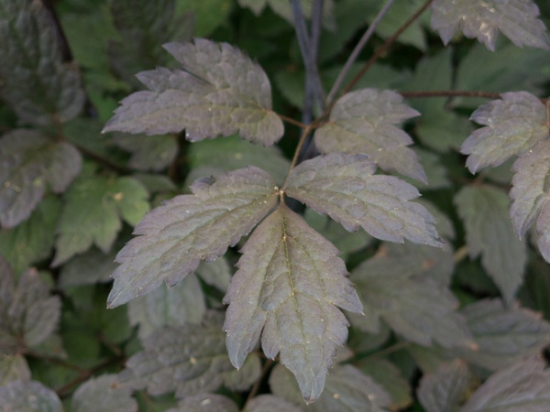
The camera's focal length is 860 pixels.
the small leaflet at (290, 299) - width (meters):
0.041
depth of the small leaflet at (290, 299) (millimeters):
273
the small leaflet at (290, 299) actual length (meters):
0.062
